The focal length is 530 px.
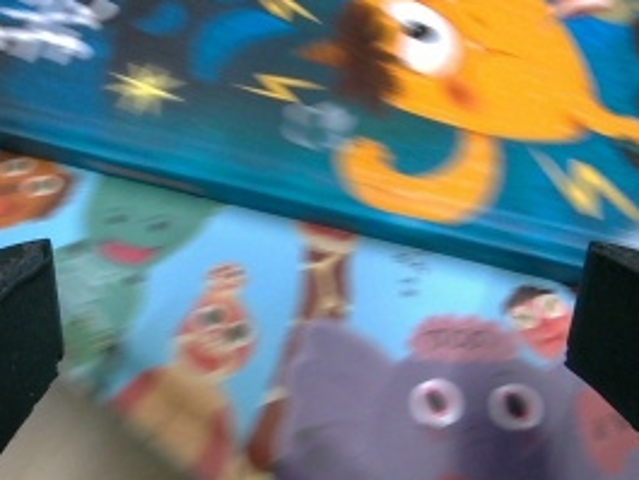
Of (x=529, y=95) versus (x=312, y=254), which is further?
(x=529, y=95)

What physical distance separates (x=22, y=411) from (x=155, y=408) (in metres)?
0.031

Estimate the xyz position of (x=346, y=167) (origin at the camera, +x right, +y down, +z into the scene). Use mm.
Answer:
(6, -16, 119)

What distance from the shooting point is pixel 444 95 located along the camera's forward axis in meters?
0.144

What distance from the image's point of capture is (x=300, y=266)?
0.393ft

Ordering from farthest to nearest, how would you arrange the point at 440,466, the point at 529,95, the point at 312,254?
the point at 529,95
the point at 312,254
the point at 440,466

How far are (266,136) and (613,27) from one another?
5.03 inches

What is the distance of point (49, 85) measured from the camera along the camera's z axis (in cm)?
12.7

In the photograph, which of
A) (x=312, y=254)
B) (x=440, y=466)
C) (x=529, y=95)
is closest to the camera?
(x=440, y=466)

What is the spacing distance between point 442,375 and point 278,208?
49 millimetres

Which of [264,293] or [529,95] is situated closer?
[264,293]

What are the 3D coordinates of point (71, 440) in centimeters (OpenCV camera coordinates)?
(-6.3, 5.1, 12.9)

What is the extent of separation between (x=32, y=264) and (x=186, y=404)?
0.043 m

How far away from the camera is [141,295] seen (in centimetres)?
11.2

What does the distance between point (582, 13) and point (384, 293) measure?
128 mm

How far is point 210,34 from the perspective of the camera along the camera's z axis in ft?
0.495

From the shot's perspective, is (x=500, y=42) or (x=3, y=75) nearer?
(x=3, y=75)

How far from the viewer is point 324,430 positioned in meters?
0.102

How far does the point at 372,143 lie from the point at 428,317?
0.042m

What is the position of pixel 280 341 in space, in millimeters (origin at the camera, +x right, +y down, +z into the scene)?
(-8, 21, 110)

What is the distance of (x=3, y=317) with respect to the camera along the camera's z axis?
0.066m

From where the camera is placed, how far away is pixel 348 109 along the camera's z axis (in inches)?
5.30

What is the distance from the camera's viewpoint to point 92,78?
131 mm
